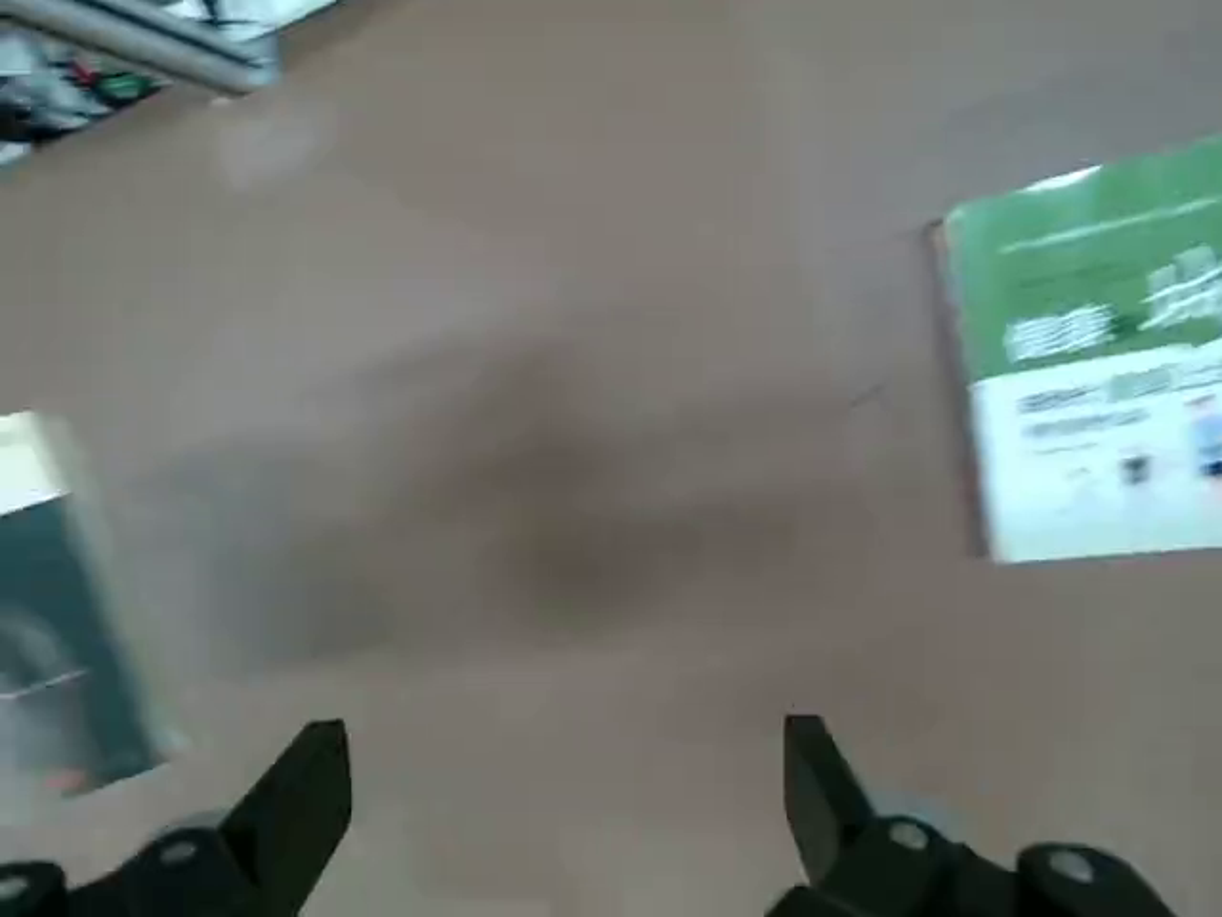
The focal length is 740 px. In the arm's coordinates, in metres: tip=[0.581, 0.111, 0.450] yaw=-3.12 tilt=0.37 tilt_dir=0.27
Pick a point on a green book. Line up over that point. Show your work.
Green book: at (1083, 276)
Where the gripper would land: (809, 420)
Error right in the image ≈ 0.164 m
Error up in the image ≈ 0.102 m
Image right, in the arm's axes = (cos(yaw), sin(yaw)) = (cos(-3.12), sin(-3.12)) = (-1.000, -0.022)
Image up, in the arm's axes = (-sin(yaw), cos(yaw)) = (0.022, -1.000)
Move = error right × image right + error up × image up = 0.164 × (-1.000, -0.022) + 0.102 × (0.022, -1.000) = (-0.162, -0.106) m
Goal = tip + move = (0.581, 0.111) + (-0.162, -0.106) = (0.419, 0.005) m
Distance to move = √((-0.162)² + (-0.106)²) = 0.194 m
Lined up already (within 0.02 m)? 0.194 ≥ 0.02, so no
